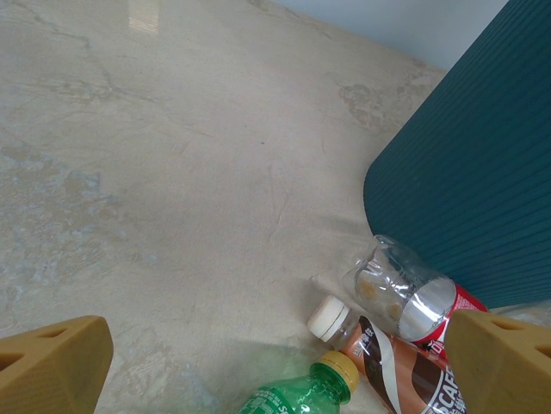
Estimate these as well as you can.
In a left-right flipped copy of this picture, which side would the green bottle seen at (318,392) be on relative to the brown Nescafe bottle seen at (411,381), right or left?
Answer:
right
To pass between the green bottle seen at (318,392) and the brown Nescafe bottle seen at (411,381) without going around either, which side of the brown Nescafe bottle seen at (411,381) should the fingers skim past, left or right?
Answer:
left
